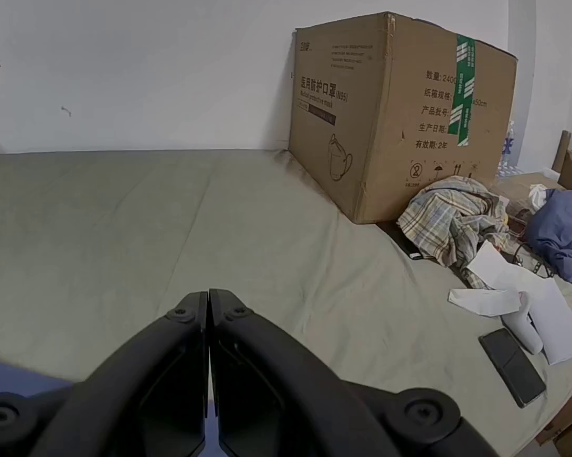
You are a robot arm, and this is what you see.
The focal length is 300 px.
In this image, the depth of the spot at pixel 105,290 is roughly 428 millimeters.
The depth of the spot at pixel 129,311 is 407 millimeters.
Looking at the spot at pixel 445,273 and the spot at pixel 38,290, the one further back is the spot at pixel 445,273.
